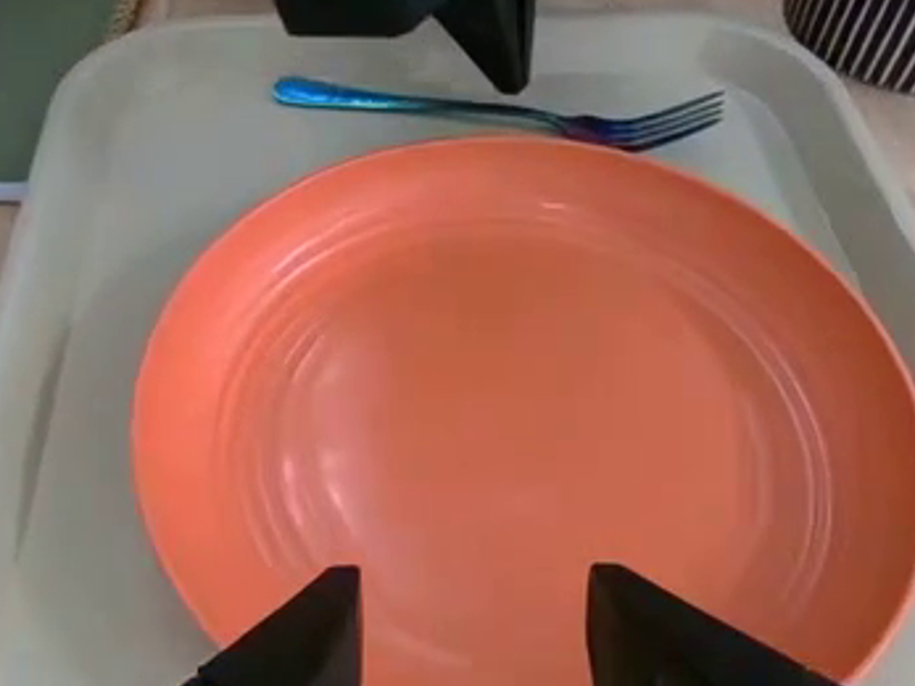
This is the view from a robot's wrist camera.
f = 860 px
A gripper heading camera-right to come level with the blue-handled fork at column 642, row 133 halts here. Which error is this, overshot or stopped short? Stopped short.
If a tag for the gripper must sit beside it facing the blue-handled fork at column 642, row 133, should it go on the gripper's left or right side? Right.
